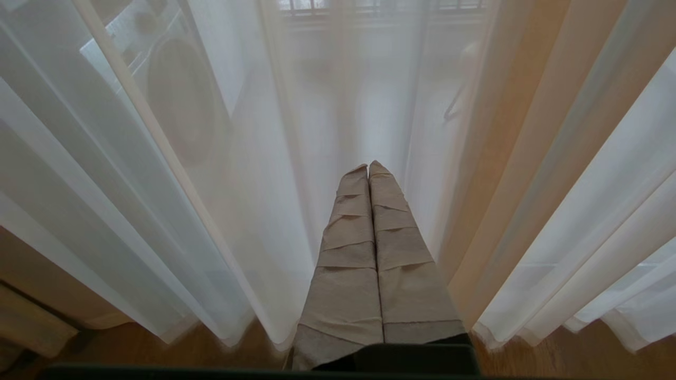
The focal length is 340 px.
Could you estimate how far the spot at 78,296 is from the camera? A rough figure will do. 102 cm
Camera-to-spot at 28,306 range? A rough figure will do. 106 cm
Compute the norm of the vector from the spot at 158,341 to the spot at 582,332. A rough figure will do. 141 cm
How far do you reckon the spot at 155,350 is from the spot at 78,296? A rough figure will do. 31 cm
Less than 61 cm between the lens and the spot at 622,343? Nope
